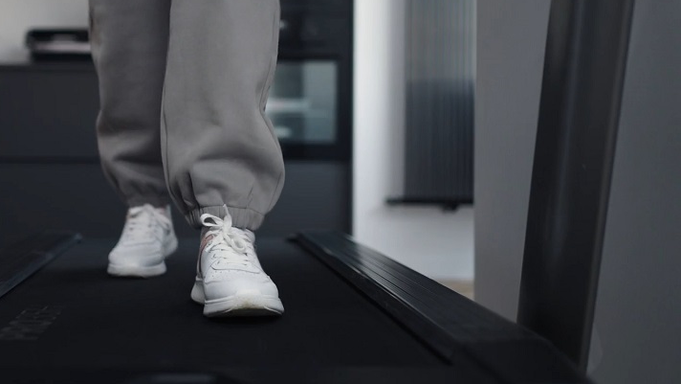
Identify whichever of the sweatpants ankle cuff seen at (234,213) and the treadmill side rail seen at (467,330) lies farther from the camera.

the sweatpants ankle cuff

